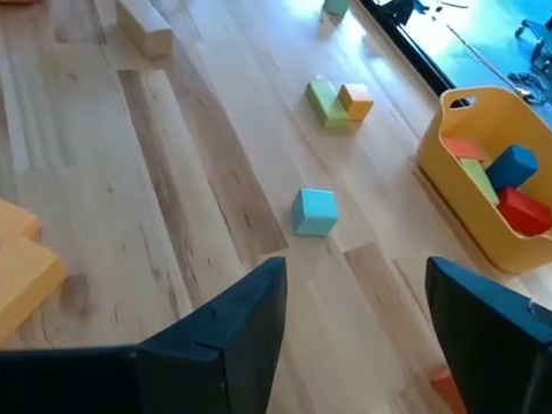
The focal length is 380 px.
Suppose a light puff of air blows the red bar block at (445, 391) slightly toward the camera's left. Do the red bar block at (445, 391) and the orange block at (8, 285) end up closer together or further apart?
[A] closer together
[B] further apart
[A]
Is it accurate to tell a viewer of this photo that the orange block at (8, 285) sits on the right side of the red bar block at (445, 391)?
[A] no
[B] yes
[A]
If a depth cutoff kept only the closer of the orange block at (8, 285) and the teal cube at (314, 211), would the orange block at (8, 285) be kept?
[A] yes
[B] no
[A]
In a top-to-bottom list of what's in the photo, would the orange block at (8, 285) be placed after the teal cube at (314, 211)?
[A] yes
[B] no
[A]
